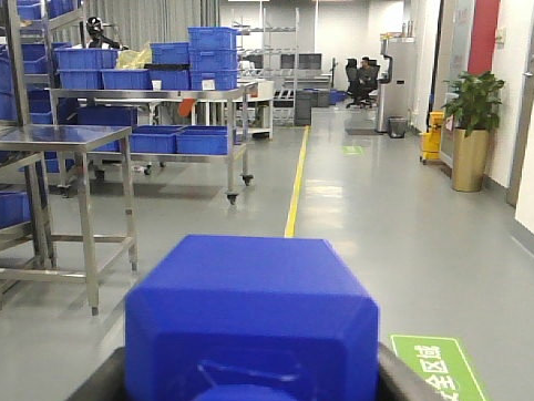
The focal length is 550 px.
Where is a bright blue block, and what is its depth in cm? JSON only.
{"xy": [271, 312], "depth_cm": 9.3}
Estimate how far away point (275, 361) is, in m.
0.088
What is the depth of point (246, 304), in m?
0.095
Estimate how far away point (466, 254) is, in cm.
324.4
